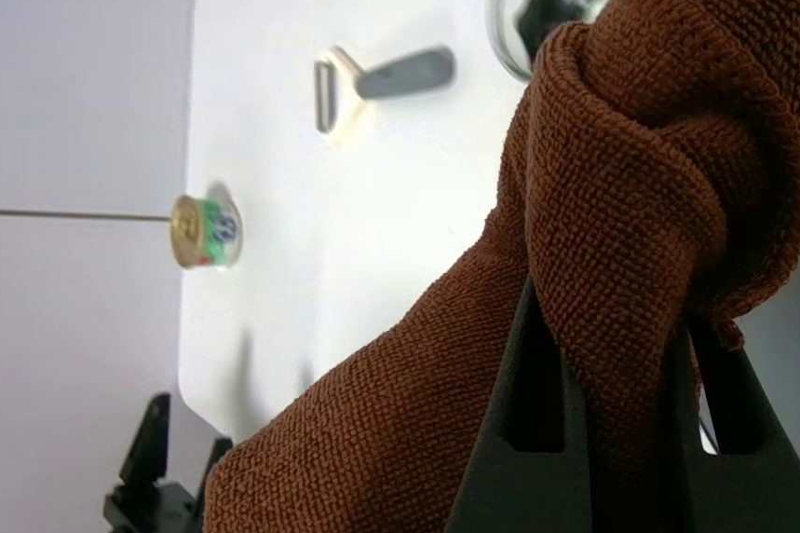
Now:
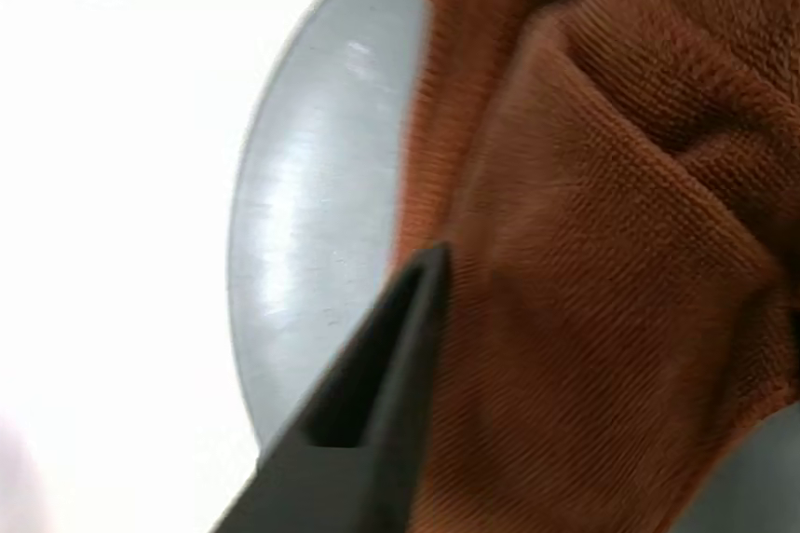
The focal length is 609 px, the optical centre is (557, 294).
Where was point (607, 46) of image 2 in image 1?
moved
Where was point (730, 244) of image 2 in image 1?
moved
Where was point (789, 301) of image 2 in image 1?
moved
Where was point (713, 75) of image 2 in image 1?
moved
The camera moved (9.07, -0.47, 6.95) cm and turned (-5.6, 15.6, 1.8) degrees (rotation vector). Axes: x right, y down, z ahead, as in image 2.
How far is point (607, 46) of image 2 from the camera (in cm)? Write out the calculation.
Same point in image 1: it moved, so can't triangulate
Depth by eye ~ 10.6 cm
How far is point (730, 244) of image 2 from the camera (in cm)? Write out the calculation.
Same point in image 1: it moved, so can't triangulate
Depth by eye ~ 10.5 cm
